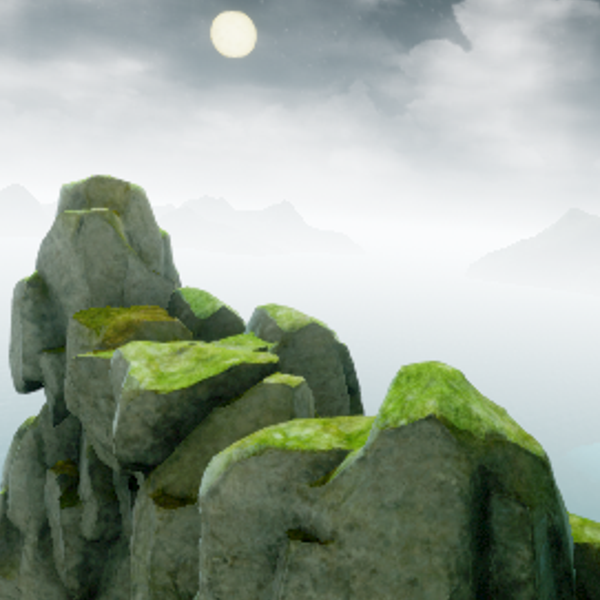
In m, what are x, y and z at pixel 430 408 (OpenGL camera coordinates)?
(1.75, -1.41, -9.09)

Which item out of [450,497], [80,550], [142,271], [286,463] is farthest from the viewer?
[142,271]

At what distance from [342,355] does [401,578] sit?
32.2 feet

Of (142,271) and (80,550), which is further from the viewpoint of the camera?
(142,271)

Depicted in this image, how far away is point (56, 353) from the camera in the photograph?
20217 mm

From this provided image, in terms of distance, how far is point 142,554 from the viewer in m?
13.7

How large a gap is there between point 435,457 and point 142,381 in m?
7.11

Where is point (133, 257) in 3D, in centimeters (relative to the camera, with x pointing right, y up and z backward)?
(-439, 117, -2035)

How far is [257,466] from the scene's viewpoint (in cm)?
1004

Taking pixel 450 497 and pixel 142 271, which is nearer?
pixel 450 497

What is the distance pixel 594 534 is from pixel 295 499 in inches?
242

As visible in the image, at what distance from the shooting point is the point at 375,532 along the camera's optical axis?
29.9 ft

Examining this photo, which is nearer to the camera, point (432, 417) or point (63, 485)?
point (432, 417)

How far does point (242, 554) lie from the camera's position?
1016 centimetres

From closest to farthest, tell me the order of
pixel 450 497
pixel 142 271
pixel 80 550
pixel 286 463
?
pixel 450 497 → pixel 286 463 → pixel 80 550 → pixel 142 271

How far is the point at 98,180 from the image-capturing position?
21.2 meters

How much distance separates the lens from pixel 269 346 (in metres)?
17.3

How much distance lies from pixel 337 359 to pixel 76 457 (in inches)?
320

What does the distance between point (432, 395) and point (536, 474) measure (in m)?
1.90

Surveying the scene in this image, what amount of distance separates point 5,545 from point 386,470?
664 inches

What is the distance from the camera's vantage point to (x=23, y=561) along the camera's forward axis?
21.4 meters

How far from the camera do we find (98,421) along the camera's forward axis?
16.8 metres

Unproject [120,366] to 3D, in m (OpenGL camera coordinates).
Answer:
(-3.54, -1.35, -15.22)
